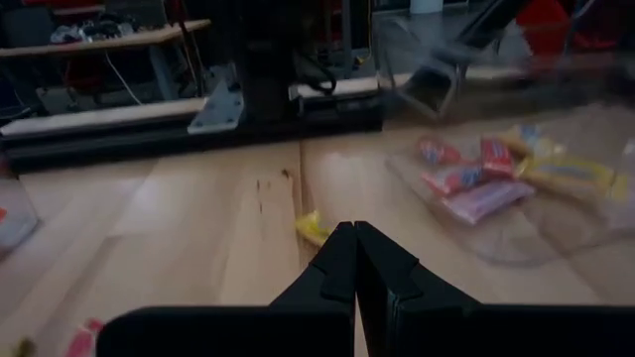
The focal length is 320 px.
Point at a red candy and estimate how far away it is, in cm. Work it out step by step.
Position in the image: (497, 159)
Opposite edges: (481, 158), (512, 158)
Size in pixels = 512 - 481 = 31 px
Real size: about 2.1 cm
Distance = focal length * real size / size in pixels = 320 * 2.1 / 31 = 21.7 cm
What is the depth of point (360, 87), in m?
0.43
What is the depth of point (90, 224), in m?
0.24
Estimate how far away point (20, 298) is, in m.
0.18
